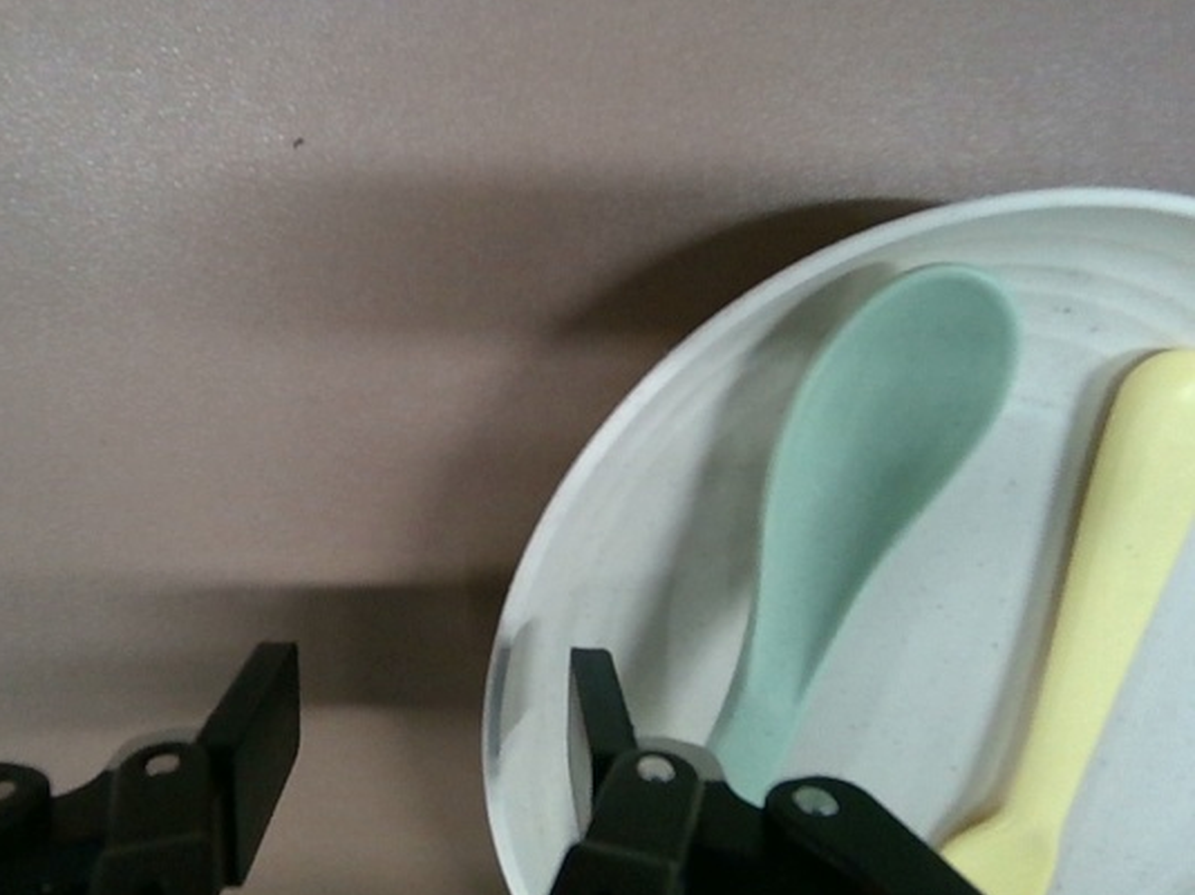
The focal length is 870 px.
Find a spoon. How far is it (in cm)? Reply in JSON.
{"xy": [905, 388], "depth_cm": 15.6}
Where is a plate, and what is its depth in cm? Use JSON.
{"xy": [641, 560], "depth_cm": 17.7}
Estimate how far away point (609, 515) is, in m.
0.171
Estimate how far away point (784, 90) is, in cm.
15.8
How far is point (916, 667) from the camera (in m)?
0.186
